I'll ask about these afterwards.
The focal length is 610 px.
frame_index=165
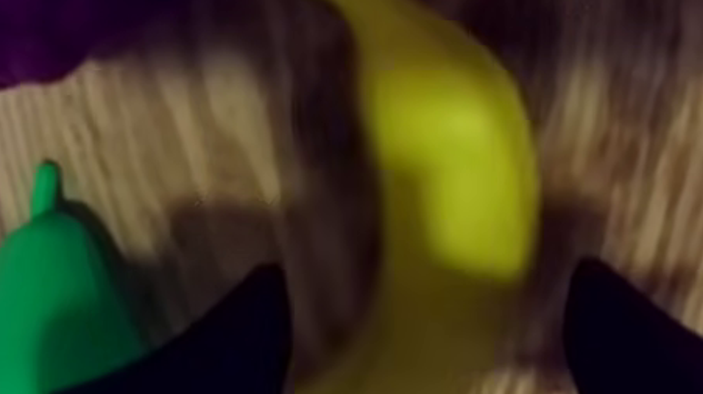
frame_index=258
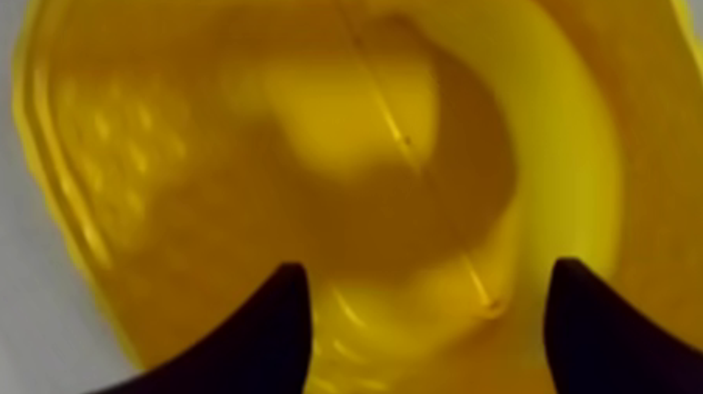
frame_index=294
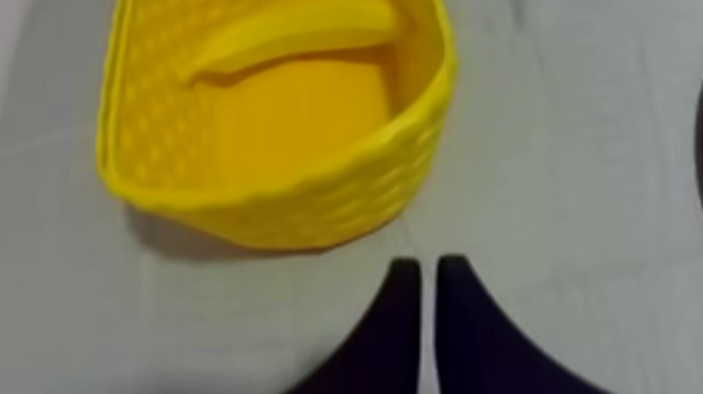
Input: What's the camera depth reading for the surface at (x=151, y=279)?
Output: 402 millimetres
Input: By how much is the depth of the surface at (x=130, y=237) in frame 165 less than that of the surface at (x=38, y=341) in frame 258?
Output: 197 millimetres
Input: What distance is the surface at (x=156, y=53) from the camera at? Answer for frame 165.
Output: 150 millimetres
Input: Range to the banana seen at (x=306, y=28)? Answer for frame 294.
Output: 420 millimetres
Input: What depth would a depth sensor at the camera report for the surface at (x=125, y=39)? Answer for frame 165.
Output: 149 millimetres
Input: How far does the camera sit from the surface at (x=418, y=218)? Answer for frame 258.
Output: 262 millimetres
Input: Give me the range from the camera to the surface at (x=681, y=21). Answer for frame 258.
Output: 223 millimetres
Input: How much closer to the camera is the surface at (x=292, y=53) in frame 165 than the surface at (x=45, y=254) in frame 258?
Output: 200 millimetres
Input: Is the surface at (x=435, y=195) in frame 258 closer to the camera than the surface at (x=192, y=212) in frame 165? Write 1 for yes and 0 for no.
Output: 0
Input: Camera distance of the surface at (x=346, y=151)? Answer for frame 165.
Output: 156 millimetres
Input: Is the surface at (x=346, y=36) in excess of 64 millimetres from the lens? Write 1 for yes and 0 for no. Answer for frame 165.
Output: 1
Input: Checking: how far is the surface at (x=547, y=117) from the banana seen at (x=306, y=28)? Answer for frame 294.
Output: 180 millimetres
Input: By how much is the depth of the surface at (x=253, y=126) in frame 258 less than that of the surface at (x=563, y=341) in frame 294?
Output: 59 millimetres
